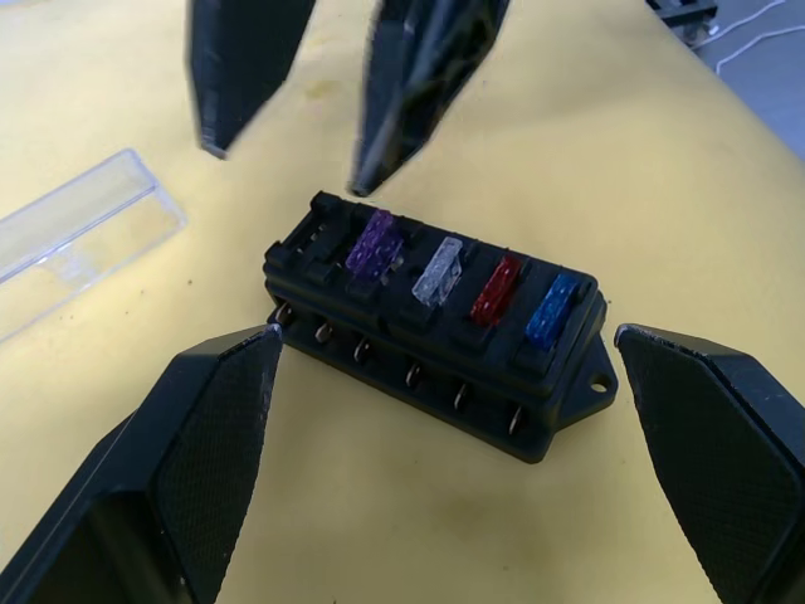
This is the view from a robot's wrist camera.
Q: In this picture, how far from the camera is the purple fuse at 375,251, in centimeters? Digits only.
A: 14.2
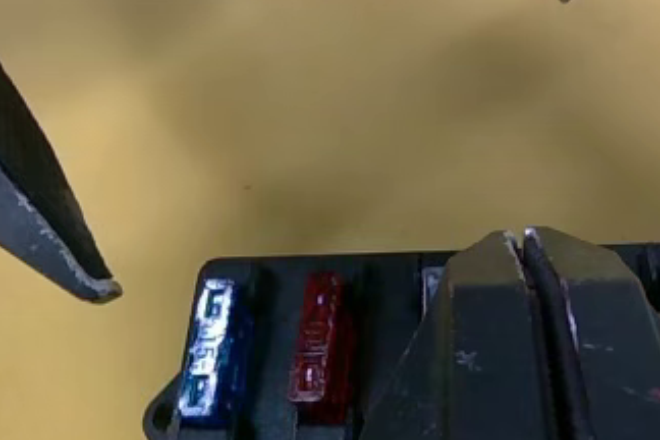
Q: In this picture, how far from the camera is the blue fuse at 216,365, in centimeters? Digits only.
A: 11.2
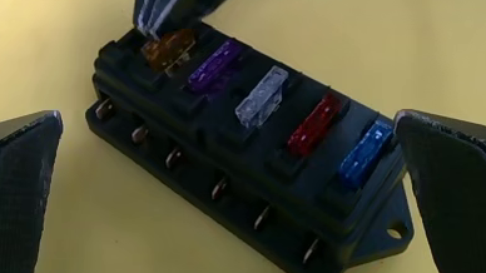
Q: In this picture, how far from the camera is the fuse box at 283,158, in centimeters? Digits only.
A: 13.1
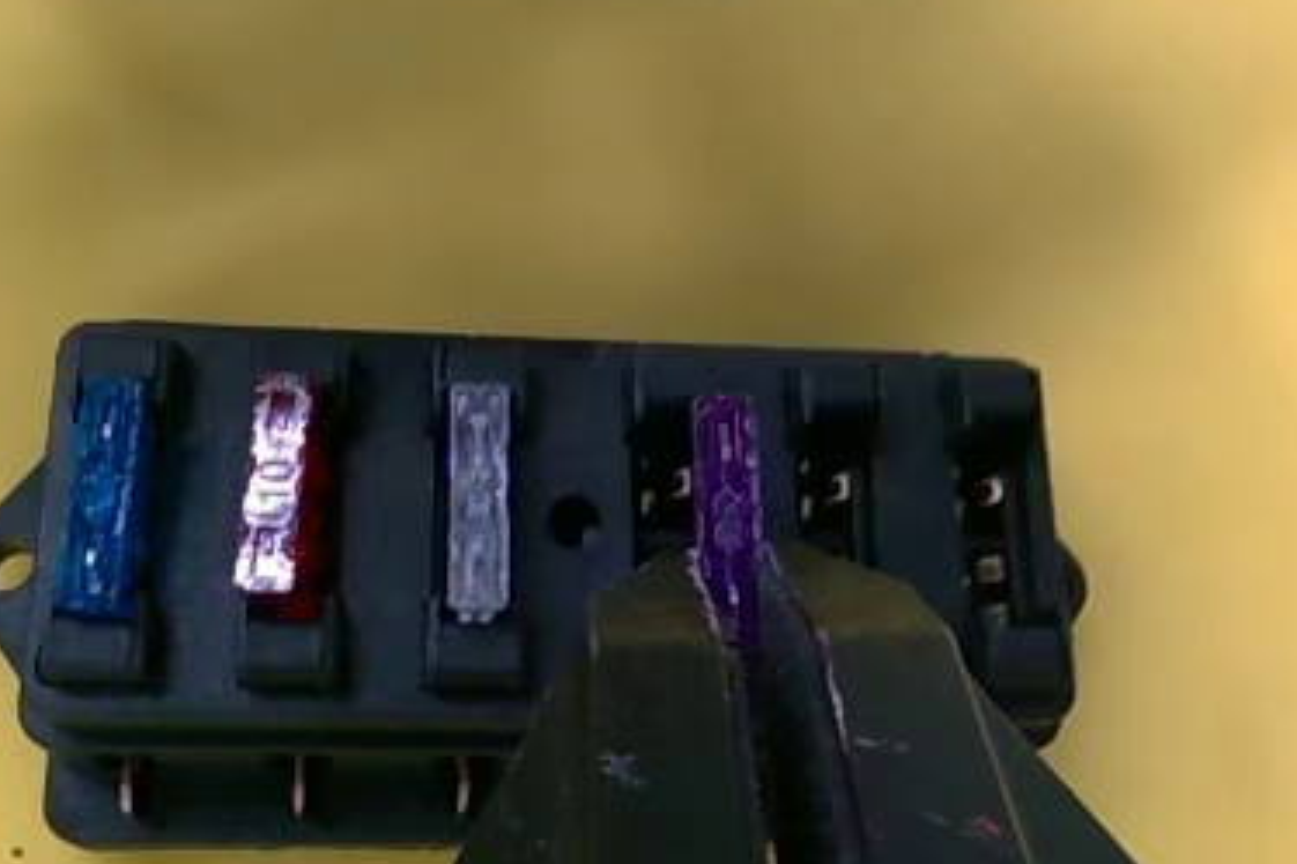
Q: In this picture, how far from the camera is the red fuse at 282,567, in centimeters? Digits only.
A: 11.8
